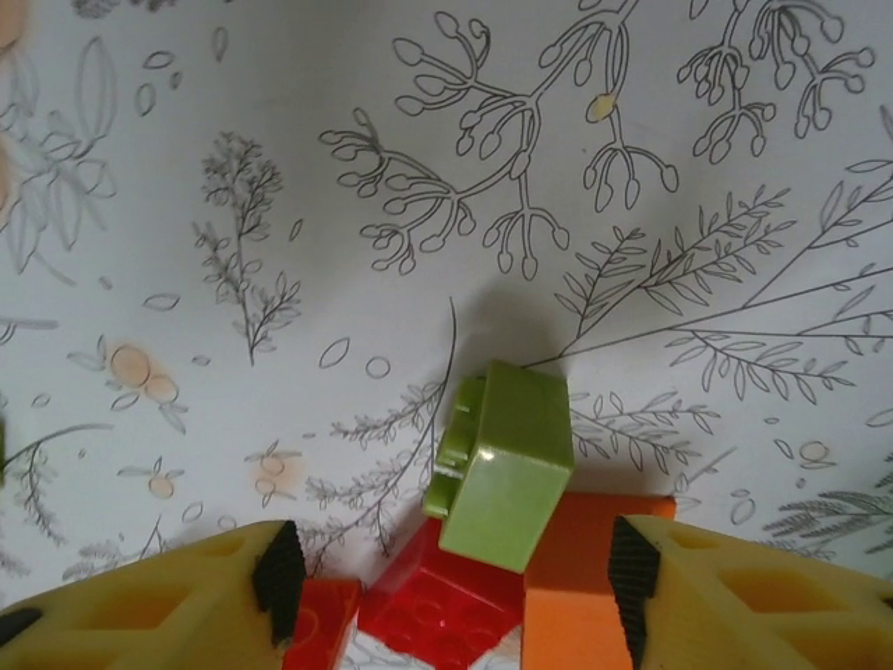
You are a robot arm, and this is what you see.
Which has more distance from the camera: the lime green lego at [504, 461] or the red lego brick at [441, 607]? The red lego brick
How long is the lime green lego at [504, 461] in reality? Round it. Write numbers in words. Four centimetres
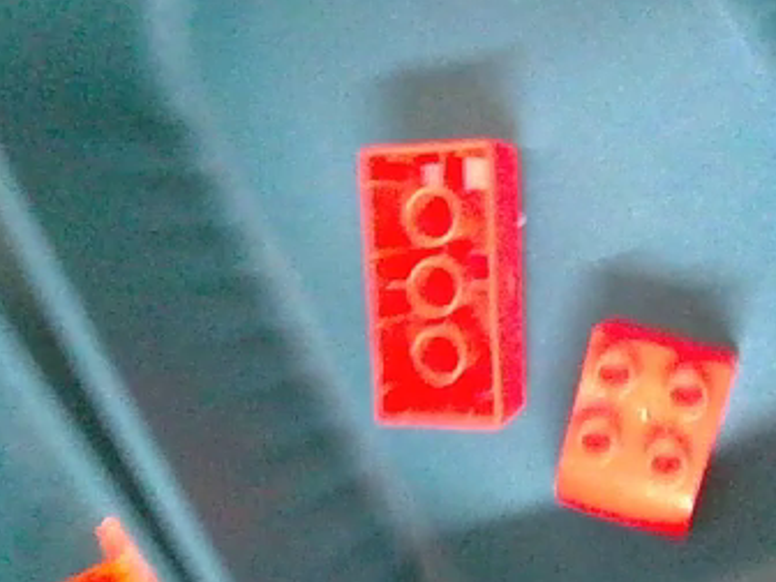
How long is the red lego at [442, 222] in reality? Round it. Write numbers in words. Seven centimetres
